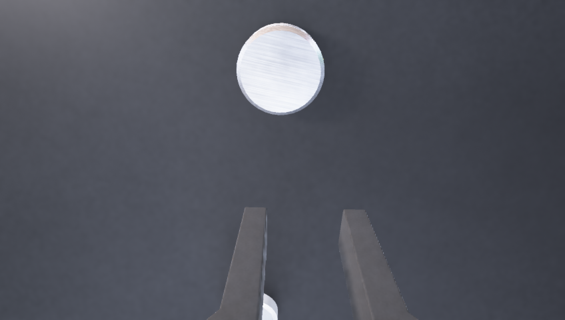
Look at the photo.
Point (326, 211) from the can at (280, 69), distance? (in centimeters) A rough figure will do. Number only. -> 20
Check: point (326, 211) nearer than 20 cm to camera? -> no
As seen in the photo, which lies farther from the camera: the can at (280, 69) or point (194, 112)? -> point (194, 112)
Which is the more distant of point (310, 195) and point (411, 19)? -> point (310, 195)
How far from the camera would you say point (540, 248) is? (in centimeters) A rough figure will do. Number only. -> 44
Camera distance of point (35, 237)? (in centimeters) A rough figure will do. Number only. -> 44
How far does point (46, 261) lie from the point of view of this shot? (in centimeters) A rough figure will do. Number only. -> 46
